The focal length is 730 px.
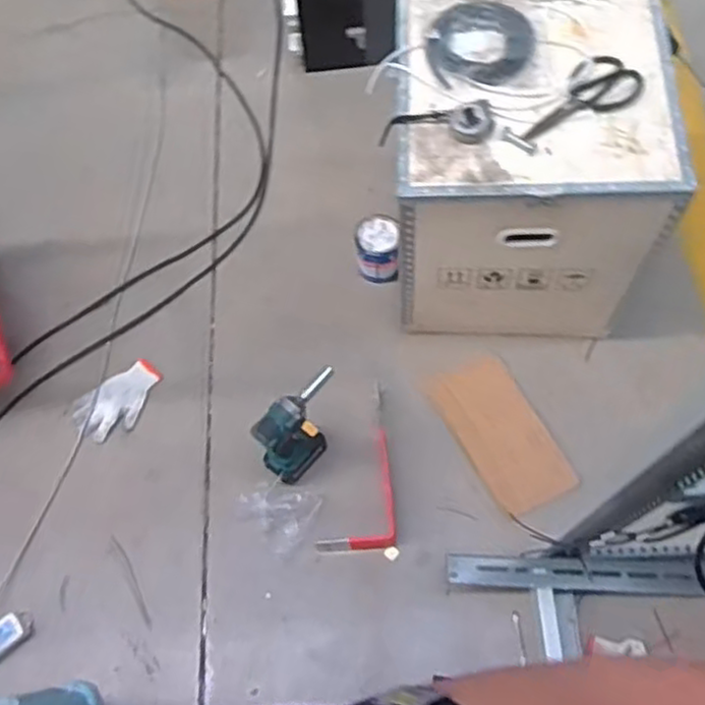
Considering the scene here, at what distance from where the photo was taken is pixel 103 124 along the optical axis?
205.8 cm

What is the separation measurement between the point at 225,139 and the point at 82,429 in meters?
0.883

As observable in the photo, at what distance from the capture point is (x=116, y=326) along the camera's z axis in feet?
5.804

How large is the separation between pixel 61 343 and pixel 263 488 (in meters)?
0.646

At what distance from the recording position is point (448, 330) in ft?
5.387

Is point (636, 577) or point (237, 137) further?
point (237, 137)

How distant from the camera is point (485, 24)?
1.303 metres

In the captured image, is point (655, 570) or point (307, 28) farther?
point (307, 28)

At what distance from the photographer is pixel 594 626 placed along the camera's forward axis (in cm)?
146.9

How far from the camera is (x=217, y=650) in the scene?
145.5 centimetres

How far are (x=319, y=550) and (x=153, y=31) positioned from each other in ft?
5.407

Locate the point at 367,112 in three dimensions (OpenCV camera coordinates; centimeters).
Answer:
(4.1, -65.1, 197.5)

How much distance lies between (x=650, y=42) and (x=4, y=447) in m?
1.583

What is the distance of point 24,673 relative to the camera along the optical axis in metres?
1.442

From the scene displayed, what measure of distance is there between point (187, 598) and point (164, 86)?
1.432 meters

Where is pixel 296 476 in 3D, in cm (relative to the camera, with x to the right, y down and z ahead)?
(-12.0, 26.5, 155.7)

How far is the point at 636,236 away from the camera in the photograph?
1281 mm

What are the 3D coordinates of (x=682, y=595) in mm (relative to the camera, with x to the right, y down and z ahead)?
(655, 483, 1475)

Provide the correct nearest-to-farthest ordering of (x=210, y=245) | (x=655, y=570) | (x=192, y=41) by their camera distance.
(x=655, y=570) < (x=210, y=245) < (x=192, y=41)

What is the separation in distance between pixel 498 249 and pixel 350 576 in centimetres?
73.7

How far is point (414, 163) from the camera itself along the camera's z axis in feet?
4.050

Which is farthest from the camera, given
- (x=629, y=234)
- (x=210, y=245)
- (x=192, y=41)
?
(x=192, y=41)

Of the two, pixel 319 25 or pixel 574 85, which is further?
pixel 319 25
